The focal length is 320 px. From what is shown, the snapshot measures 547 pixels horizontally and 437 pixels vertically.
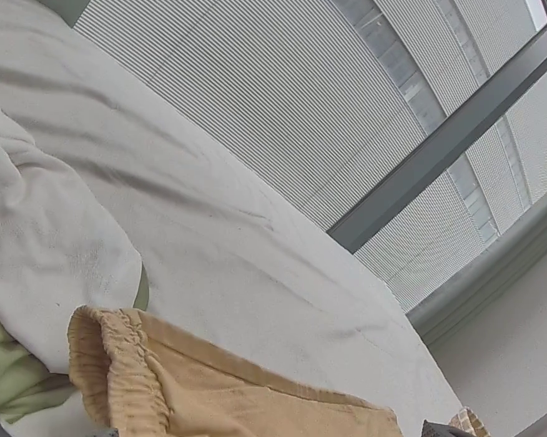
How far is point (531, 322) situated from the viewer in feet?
5.108

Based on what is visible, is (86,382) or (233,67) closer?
(86,382)

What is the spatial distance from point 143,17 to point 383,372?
1.165 m

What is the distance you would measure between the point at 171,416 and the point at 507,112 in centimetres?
177.2

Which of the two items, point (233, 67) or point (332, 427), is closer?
point (332, 427)

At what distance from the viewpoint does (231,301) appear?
353 millimetres

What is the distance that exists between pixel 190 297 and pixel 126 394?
0.611 feet

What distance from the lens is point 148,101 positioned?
75.1cm

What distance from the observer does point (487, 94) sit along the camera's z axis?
1.299m

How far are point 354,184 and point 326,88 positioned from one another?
44.2 centimetres

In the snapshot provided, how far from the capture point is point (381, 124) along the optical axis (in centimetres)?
132.1

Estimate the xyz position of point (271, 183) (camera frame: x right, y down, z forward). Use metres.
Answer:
(-0.006, -0.142, 1.309)

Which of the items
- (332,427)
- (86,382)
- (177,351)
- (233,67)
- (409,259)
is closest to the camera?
(86,382)

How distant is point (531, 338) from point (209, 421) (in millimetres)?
2151

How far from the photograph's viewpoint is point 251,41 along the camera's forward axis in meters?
1.036

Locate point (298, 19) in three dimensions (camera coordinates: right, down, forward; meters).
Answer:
(0.087, -0.689, 1.038)

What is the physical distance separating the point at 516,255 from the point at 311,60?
61.32 inches

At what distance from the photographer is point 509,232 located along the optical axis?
5.183ft

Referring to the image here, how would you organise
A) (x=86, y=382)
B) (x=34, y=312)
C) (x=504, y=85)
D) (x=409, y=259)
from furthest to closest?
1. (x=409, y=259)
2. (x=504, y=85)
3. (x=34, y=312)
4. (x=86, y=382)

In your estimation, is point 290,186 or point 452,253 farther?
point 452,253

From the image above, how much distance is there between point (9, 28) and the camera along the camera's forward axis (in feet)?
1.395

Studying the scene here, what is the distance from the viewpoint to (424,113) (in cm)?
134.4

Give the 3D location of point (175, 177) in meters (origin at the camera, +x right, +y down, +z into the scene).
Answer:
(-0.152, -0.067, 0.497)
